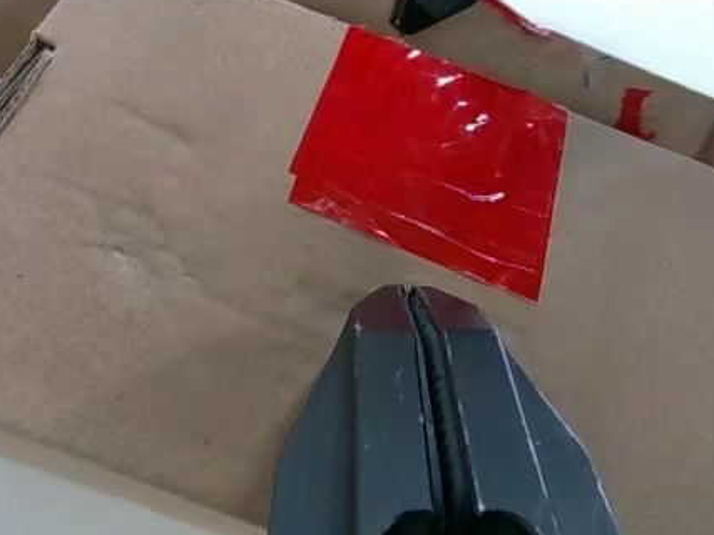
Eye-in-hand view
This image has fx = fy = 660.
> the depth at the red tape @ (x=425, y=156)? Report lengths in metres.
Depth: 0.120 metres.
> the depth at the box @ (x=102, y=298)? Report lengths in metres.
Depth: 0.097 metres.
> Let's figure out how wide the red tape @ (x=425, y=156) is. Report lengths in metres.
0.047 metres
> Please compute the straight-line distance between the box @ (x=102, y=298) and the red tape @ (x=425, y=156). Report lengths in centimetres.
Around 6.0 centimetres.
